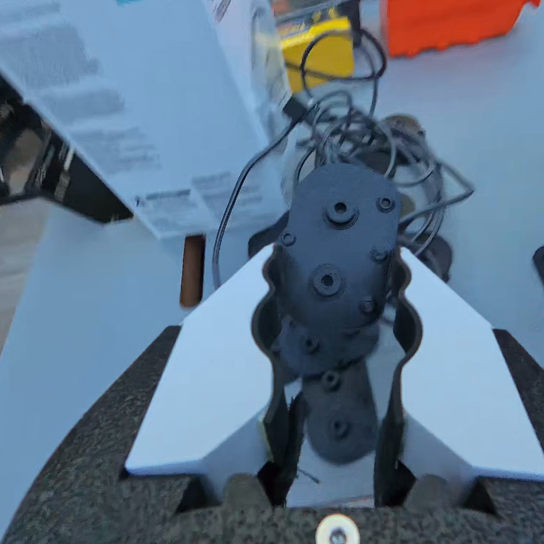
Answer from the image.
<question>Estimate how far the surface at (x=76, y=106) lies from the surface at (x=504, y=320) in the physical scene. Roughly is fine.</question>
<answer>31 cm or so.</answer>
<question>What's the depth of the surface at (x=238, y=67) in this frame? Roughly is fine.</question>
<answer>23 cm, roughly.</answer>
<question>Checking: how far is the surface at (x=239, y=29) from my camera right now? Roughly is fine.</question>
<answer>Roughly 23 cm.</answer>
<question>In this image, is the surface at (x=504, y=320) over 30 cm away from the camera?</question>
<answer>nope</answer>
<question>Along the viewing direction, how far away is the surface at (x=109, y=321)? Roughly is fine.</question>
<answer>Looks like 33 cm.</answer>
<question>Any idea how far the surface at (x=405, y=431) is from the surface at (x=239, y=29)? Roughly is fine.</question>
<answer>approx 25 cm</answer>
